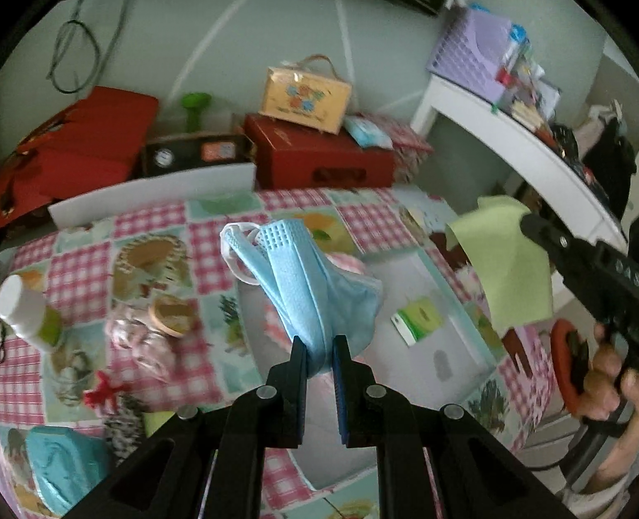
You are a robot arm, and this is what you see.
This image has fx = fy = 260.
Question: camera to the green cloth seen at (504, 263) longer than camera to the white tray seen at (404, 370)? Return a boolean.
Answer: False

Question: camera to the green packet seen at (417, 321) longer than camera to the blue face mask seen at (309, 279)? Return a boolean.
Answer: True

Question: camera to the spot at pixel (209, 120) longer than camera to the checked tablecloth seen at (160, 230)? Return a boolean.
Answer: True

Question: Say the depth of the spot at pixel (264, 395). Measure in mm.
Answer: The spot at pixel (264, 395) is at a depth of 68 mm.

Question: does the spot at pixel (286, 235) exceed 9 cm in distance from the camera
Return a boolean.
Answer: True

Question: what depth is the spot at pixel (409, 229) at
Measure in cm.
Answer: The spot at pixel (409, 229) has a depth from the camera of 46.5 cm.

